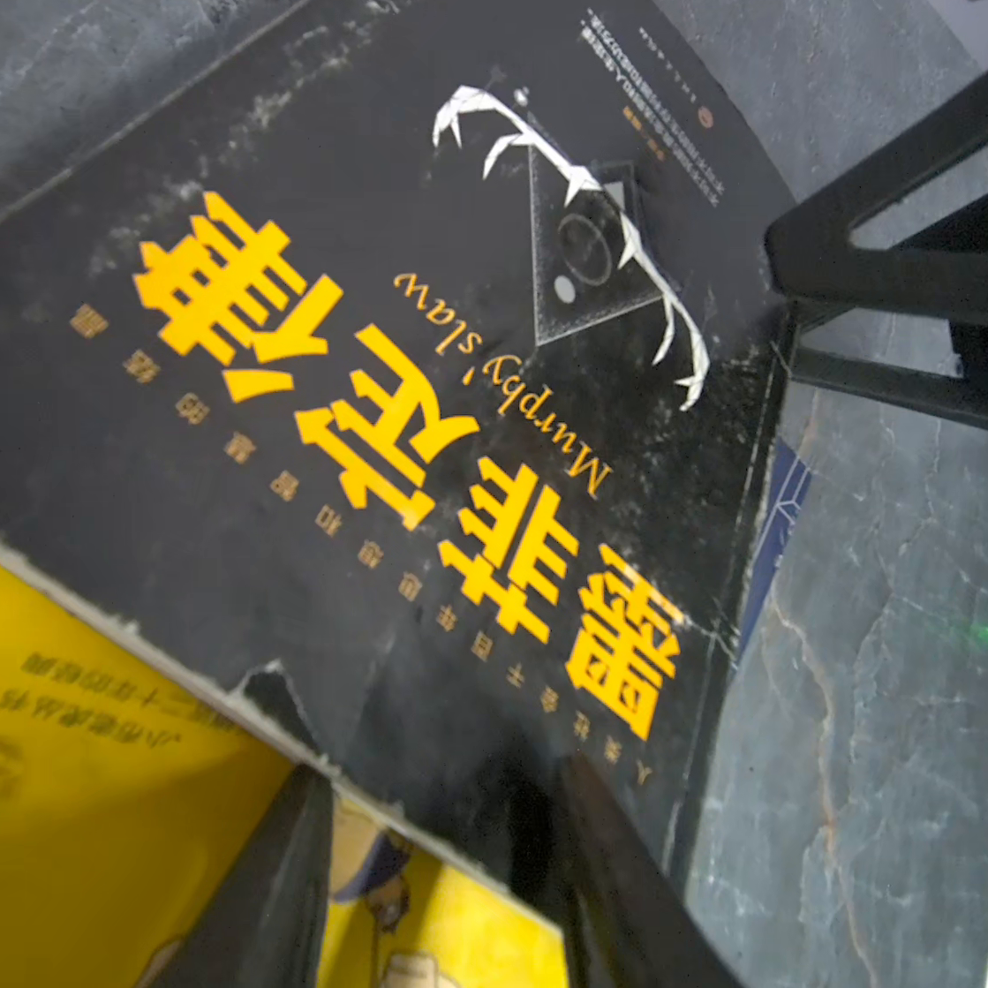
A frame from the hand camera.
Q: If you sort the yellow book at x=3, y=836 and the black book at x=340, y=391 by x ascending, which is at index 0, the black book at x=340, y=391 or the yellow book at x=3, y=836?
A: the yellow book
Q: If the items were numbered upward starting from the bottom of the picture, which of the black book at x=340, y=391 or the yellow book at x=3, y=836 gets the smaller number?
A: the yellow book
Q: Which image direction, left or right, takes a centred tool away from the yellow book at x=3, y=836?
A: right
